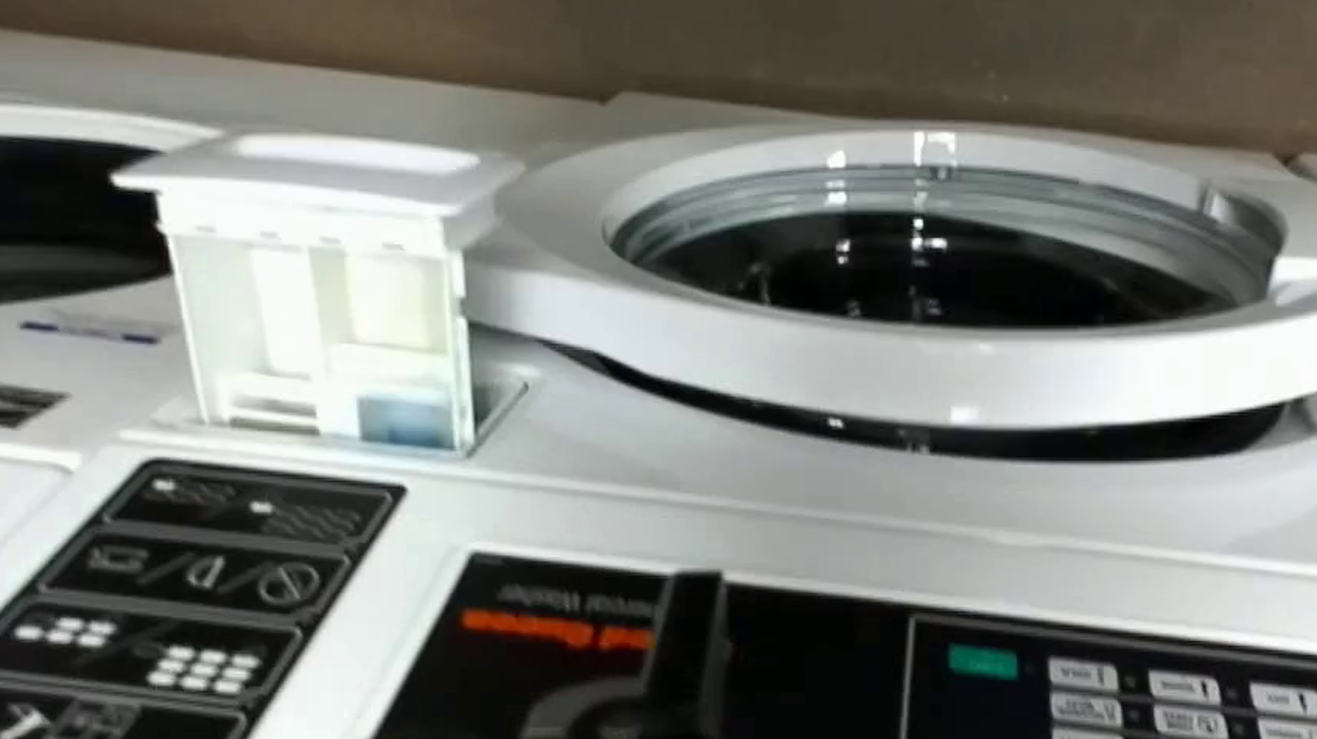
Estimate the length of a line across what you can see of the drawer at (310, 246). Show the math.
Real span ≈ 12.8 cm
Endpoints: (286, 426), (326, 136)
Span in the image = √((326 - 286)² + (426 - 136)²) = 293 px
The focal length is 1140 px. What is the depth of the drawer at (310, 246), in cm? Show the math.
Depth = focal length · real span / span in the image = 1140 · 12.8 / 293 = 49.8 cm
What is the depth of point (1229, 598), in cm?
44.2
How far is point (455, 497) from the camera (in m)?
0.47
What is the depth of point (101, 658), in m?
0.38
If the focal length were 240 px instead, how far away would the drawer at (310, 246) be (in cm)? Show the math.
Depth = focal length · real span / span in the image = 240 · 12.8 / 293 = 10.5 cm
